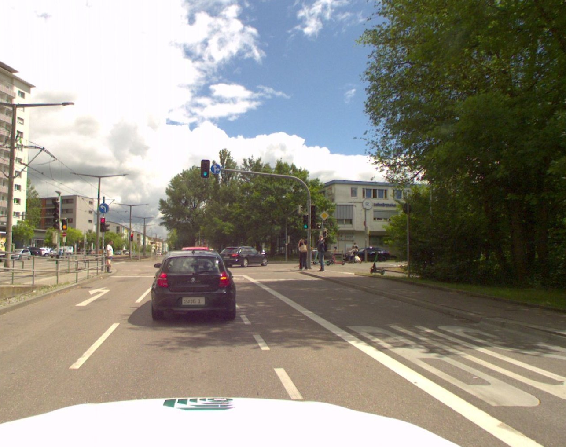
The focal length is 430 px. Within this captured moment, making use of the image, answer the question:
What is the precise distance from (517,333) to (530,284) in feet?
28.0

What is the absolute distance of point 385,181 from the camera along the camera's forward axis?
750 inches

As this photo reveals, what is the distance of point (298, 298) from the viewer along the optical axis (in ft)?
39.8

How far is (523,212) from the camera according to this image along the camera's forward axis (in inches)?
715

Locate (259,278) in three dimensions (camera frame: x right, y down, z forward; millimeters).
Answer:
(-1153, 2380, 18649)

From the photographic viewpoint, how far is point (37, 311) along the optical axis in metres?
8.72

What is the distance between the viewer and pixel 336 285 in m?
16.0

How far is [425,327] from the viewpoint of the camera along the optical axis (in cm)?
843

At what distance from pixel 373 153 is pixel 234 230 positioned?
4033 cm

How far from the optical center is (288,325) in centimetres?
795

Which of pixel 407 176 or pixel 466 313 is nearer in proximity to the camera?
pixel 466 313

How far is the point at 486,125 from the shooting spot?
10444 mm

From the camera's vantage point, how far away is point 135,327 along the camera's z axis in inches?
292

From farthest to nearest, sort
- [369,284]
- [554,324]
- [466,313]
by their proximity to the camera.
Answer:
[369,284] > [466,313] > [554,324]

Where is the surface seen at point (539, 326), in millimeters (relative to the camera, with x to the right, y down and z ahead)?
(4053, 1687, 8020)

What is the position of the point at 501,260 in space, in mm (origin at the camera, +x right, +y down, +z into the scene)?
(7580, 1345, 17480)

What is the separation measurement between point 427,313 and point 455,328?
173cm

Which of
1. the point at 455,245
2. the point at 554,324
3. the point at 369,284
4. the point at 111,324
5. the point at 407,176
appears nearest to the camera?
the point at 111,324

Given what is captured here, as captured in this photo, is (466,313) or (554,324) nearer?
(554,324)

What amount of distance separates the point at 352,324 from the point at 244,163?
200ft

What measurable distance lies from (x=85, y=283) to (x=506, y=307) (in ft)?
43.7

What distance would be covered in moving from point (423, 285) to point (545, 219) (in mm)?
4505

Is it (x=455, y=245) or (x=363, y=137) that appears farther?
(x=363, y=137)
